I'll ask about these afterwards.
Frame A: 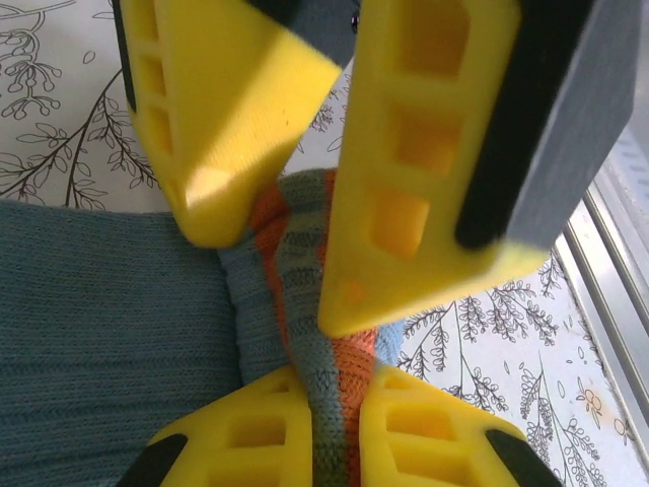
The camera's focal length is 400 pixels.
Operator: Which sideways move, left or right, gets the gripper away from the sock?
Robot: Right
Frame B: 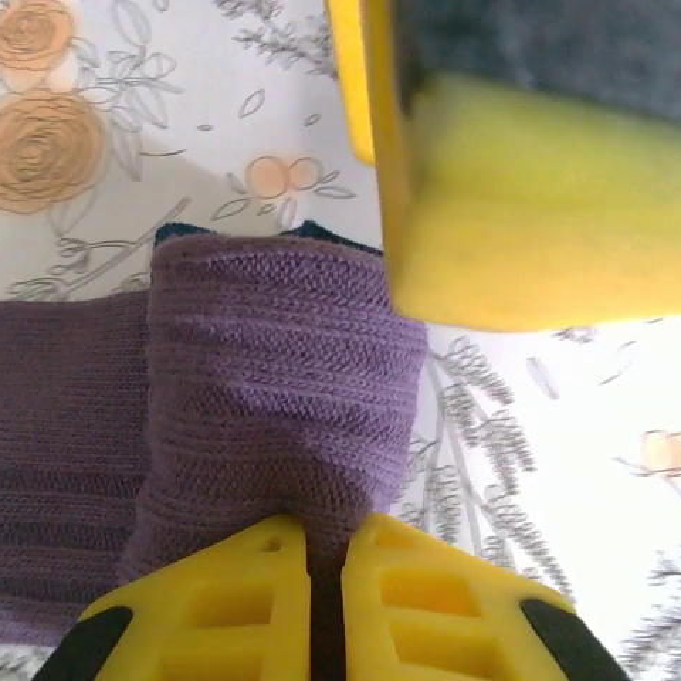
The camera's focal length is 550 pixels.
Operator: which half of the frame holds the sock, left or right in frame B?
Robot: Left
